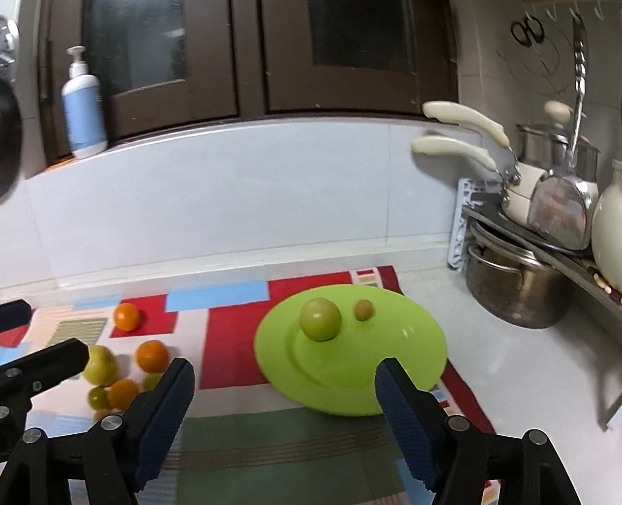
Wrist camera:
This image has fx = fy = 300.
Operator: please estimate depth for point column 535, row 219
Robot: roughly 311mm
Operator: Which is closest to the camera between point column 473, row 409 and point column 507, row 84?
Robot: point column 473, row 409
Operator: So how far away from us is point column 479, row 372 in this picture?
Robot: roughly 294mm
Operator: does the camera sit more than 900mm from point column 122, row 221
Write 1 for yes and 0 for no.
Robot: 0
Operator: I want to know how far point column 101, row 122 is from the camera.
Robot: roughly 352mm
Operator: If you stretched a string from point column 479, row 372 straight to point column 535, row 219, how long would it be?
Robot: roughly 205mm
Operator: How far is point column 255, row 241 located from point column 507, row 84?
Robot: roughly 531mm
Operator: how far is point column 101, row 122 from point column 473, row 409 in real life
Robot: roughly 612mm
